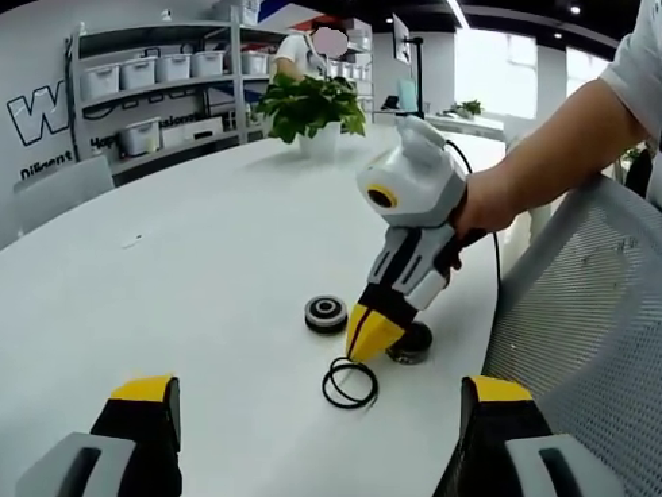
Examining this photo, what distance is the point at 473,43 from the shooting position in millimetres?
3765

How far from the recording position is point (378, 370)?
233mm

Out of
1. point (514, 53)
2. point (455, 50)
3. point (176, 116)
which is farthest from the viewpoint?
point (455, 50)

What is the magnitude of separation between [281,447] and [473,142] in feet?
5.142

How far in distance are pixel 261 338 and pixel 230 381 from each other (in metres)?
0.058

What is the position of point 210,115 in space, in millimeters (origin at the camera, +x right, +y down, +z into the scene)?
(-1266, -1397, 2584)

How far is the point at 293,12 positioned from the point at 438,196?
4.237 meters

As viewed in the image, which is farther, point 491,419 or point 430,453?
point 430,453

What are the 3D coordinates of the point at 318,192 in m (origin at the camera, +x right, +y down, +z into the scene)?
(-0.029, -0.126, 0.633)

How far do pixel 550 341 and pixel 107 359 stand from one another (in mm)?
455

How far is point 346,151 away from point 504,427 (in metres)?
1.045

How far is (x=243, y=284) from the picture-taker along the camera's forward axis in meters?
0.346

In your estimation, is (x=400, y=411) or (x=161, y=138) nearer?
(x=400, y=411)

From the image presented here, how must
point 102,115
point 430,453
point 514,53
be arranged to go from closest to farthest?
point 430,453, point 102,115, point 514,53

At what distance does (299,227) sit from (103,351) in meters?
0.354

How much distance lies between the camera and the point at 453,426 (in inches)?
6.99

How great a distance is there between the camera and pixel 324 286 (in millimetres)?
338

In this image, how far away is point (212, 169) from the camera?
2.950 feet

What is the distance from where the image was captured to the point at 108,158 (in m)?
1.876

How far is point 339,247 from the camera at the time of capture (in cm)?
41.8

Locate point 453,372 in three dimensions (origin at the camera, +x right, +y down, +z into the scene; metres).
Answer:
(0.110, 0.111, 0.223)

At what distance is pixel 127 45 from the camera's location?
4.851ft

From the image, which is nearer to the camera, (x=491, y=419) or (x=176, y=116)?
(x=491, y=419)
